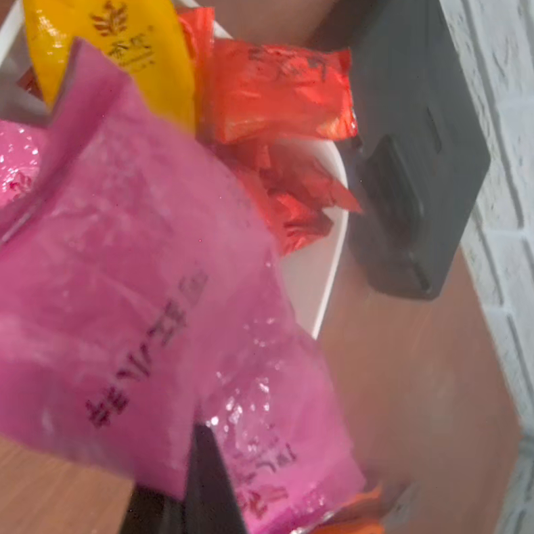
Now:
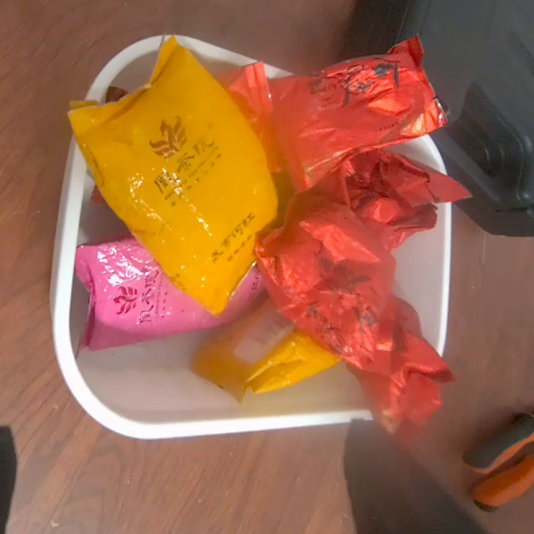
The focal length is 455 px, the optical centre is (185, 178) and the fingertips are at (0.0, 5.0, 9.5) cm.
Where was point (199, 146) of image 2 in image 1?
[135, 41]
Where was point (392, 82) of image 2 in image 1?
[319, 76]
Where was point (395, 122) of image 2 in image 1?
[314, 112]
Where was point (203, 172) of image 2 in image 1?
[132, 68]
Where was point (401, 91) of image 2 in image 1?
[324, 87]
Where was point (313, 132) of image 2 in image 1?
[241, 92]
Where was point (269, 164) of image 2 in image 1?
[196, 106]
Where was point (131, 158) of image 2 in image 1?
[68, 19]
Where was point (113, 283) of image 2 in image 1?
[13, 166]
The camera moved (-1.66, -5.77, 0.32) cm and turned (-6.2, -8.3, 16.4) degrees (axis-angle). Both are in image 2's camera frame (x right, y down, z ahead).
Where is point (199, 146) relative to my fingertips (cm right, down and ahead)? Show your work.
Same point in image 1: (135, 41)
Lens distortion: small
With the camera's turn undone = (135, 41) rotated by (6.2, 8.3, -16.4) degrees = (155, -1)
Parallax in y = -1 − 146 = -147 px
Pixels from centre = -1 − 178 = -179 px
Depth = (focal length × move down − pixels from centre × move ahead) ÷ parallax = (455 × (-5.77) − (-179) × 0.32) ÷ (-147) = (-2625.35 − (-57.28)) ÷ (-147) = -2568.07 ÷ (-147) = 17.5 cm
Right of the camera = (x − centre x) × depth ÷ focal length = (199 − 185) × 17.5 ÷ 455 = 0.5 cm
Down from the camera = (y − centre y) × depth ÷ focal length = (146 − 178) × 17.5 ÷ 455 = -1.2 cm
From the fingertips = (right, down, depth) − fingertips = (0.5, -1.2, 17.5) − (0.0, 5.0, 9.5) = (0.5, -6.2, 8.0) cm
If I closed now, would that point be between the fingertips? no
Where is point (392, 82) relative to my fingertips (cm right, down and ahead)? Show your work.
Same point in image 1: (319, 76)
Lens distortion: small
With the camera's turn undone = (319, 76) rotated by (6.2, 8.3, -16.4) degrees = (354, -31)
Parallax in y = -31 − 82 = -113 px
Pixels from centre = -31 − 178 = -209 px
Depth = (focal length × move down − pixels from centre × move ahead) ÷ parallax = (455 × (-5.77) − (-209) × 0.32) ÷ (-113) = (-2625.35 − (-66.88)) ÷ (-113) = -2558.47 ÷ (-113) = 22.6 cm
Right of the camera ≈ 10.3 cm
Down from the camera ≈ -4.5 cm
From the fingertips = (right, down, depth) − fingertips = (10.3, -4.5, 22.6) − (0.0, 5.0, 9.5) = (10.3, -9.5, 13.1) cm
If I closed now, would that point be between the fingertips? no
